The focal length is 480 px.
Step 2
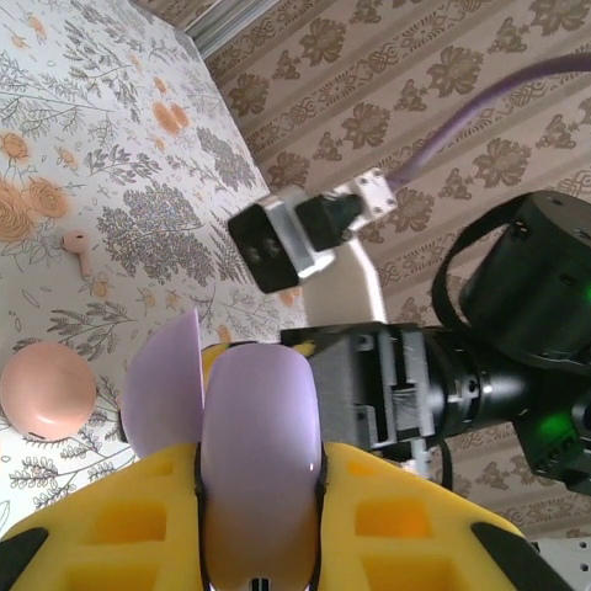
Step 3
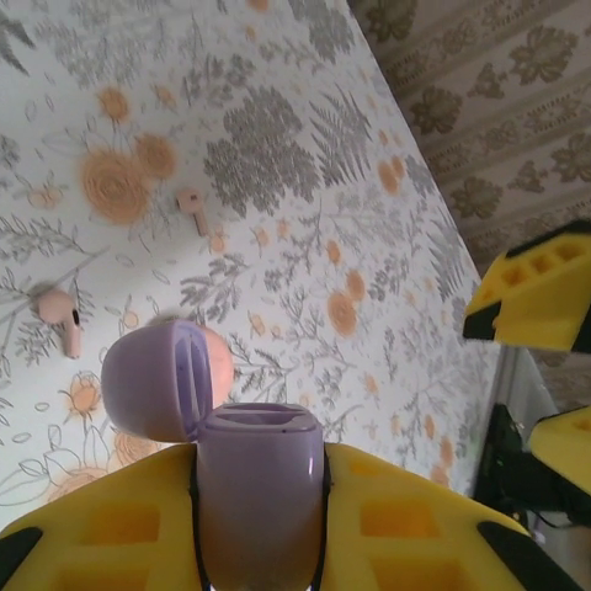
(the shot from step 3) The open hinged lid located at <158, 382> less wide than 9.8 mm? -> no
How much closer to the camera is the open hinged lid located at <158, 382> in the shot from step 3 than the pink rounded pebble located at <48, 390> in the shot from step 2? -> 152 mm
